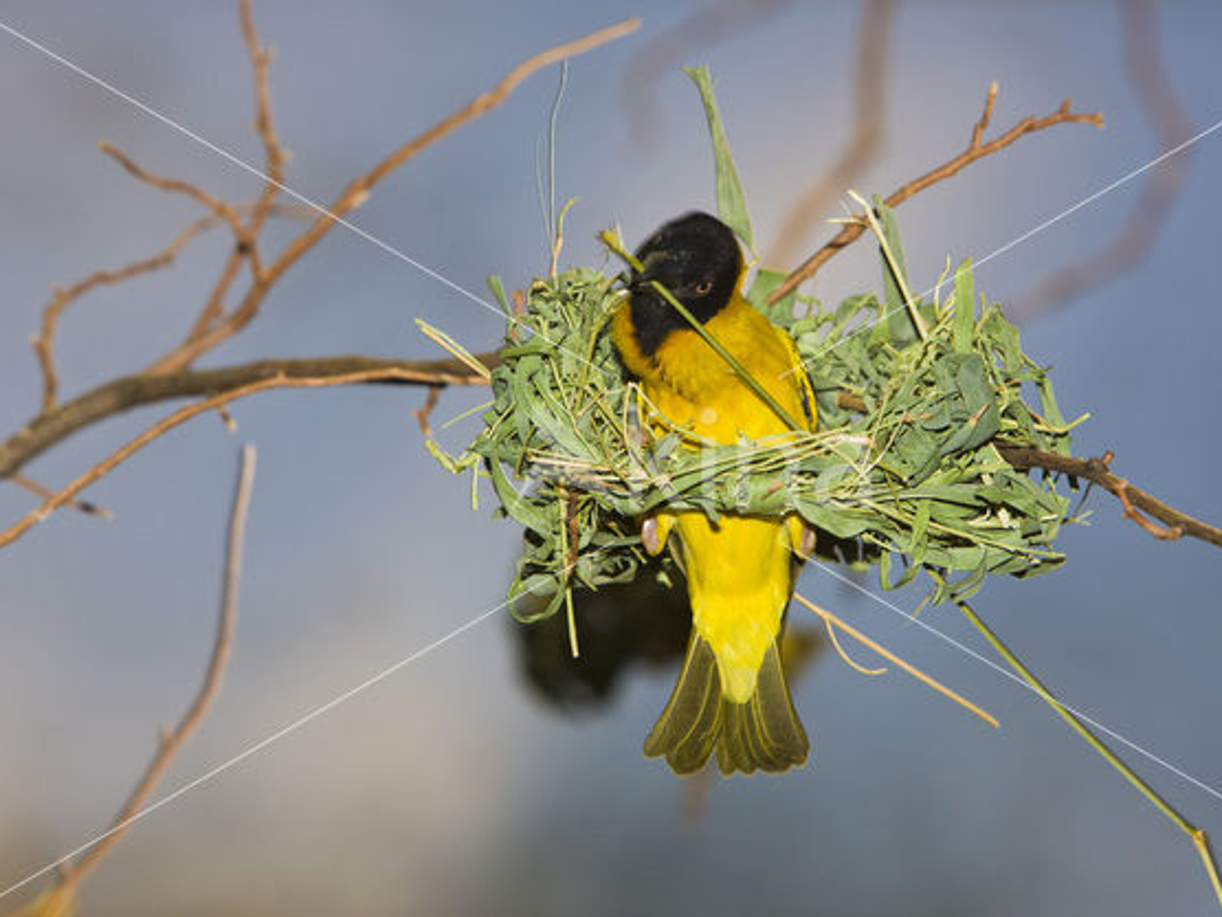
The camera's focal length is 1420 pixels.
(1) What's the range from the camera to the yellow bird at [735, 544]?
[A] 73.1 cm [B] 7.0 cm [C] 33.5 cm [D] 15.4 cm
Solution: C
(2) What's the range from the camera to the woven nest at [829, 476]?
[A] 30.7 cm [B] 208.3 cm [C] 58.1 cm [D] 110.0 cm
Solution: A
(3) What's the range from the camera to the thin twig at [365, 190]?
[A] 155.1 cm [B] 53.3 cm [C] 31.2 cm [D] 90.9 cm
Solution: C
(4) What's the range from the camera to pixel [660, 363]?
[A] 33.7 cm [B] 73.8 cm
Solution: A
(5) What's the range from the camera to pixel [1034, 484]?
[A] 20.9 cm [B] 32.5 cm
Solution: B
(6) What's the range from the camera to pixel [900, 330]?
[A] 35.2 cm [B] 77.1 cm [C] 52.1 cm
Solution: A
